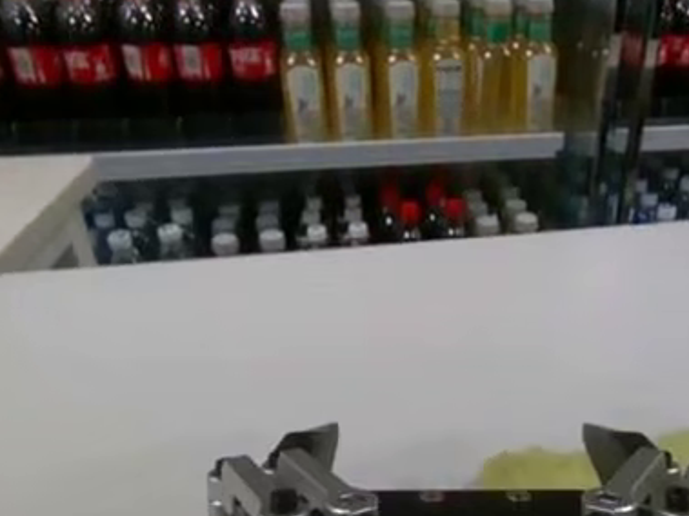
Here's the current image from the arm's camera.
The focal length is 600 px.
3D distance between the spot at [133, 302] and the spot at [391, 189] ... 0.696 m
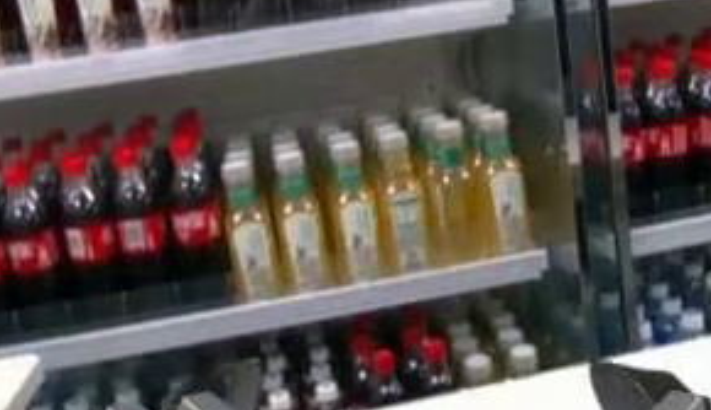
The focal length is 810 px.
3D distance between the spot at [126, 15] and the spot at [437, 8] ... 0.408 m
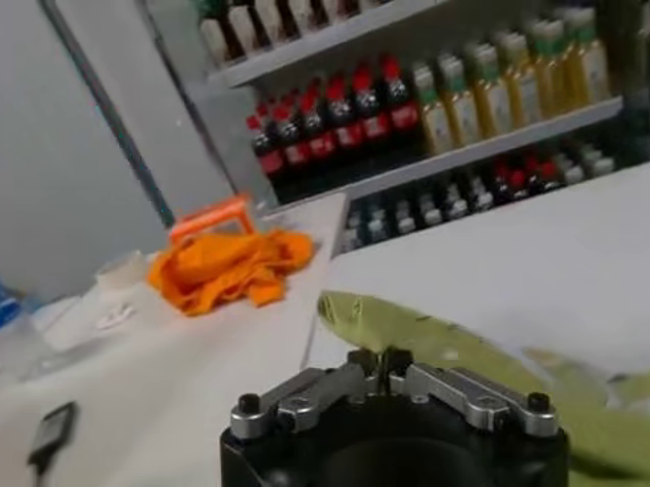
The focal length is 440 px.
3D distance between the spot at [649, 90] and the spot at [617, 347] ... 0.797 m
